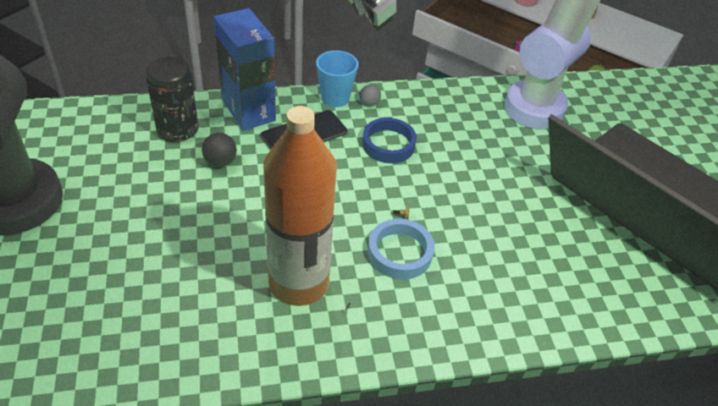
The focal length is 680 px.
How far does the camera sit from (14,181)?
3.185 ft

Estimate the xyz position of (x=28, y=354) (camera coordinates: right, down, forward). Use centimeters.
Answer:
(-42.5, 19.5, 87.3)

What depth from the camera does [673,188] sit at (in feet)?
3.778

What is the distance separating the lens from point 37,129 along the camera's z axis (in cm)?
115.6

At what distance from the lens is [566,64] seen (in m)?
1.141

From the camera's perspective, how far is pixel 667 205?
3.041 ft

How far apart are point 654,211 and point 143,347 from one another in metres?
0.732

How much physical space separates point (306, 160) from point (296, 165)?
13mm

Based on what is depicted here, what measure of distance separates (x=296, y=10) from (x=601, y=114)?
1.410 metres

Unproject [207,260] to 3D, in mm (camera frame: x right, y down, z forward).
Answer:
(-223, 84, 995)

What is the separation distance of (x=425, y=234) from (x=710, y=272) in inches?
16.46

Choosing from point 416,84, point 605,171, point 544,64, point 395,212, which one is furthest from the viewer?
point 416,84

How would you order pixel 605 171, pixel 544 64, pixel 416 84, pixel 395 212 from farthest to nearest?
pixel 416 84 > pixel 544 64 > pixel 395 212 > pixel 605 171

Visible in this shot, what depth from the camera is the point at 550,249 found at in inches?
41.54

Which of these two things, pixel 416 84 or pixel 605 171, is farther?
pixel 416 84

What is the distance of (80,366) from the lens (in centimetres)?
86.7

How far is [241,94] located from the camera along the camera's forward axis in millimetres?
1131

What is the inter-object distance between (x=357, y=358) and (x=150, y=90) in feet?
1.774

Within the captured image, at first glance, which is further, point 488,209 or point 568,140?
point 488,209

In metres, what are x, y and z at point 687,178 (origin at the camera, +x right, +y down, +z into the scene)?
(0.565, -0.043, 1.171)

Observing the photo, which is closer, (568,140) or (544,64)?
(568,140)

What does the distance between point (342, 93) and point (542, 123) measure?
0.367 m

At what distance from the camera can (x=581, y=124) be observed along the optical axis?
4.159ft
